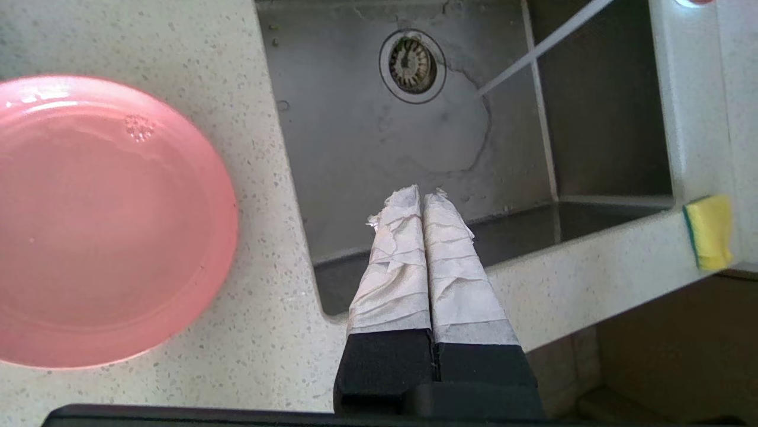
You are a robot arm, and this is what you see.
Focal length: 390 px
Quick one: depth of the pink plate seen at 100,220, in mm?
283 mm

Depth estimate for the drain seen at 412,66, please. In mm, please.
622 mm

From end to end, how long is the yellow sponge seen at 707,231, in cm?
9.9 cm

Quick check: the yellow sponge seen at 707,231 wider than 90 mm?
Nope

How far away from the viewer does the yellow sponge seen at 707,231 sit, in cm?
49.4 cm

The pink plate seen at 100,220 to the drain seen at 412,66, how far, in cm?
49.1 cm

